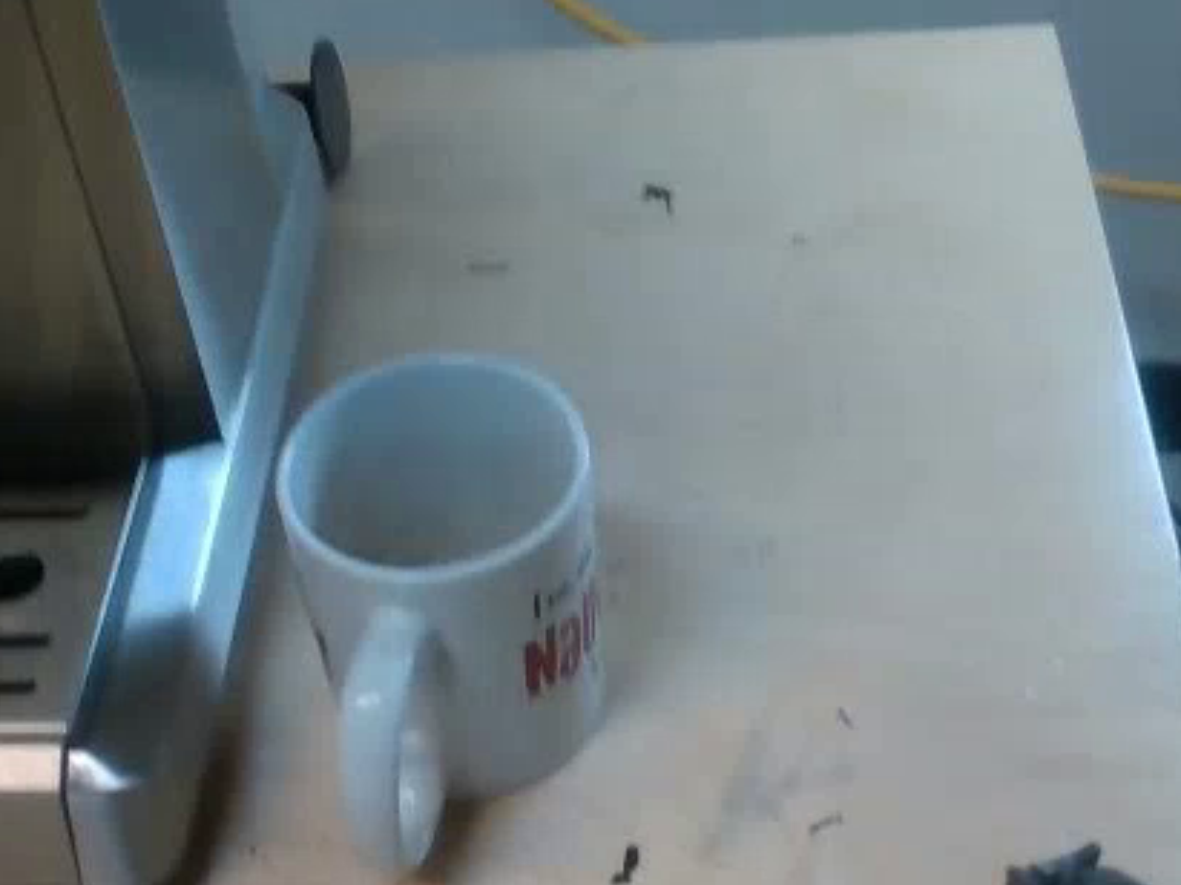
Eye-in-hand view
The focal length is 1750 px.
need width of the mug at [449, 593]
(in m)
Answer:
That'd be about 0.078 m.
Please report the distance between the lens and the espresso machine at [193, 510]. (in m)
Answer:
It's roughly 0.513 m from the lens.
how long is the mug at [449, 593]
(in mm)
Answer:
126 mm end to end.
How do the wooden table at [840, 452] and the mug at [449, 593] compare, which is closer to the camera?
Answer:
The mug is nearer the lens.
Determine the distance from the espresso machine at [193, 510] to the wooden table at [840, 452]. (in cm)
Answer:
Around 21.4 cm.
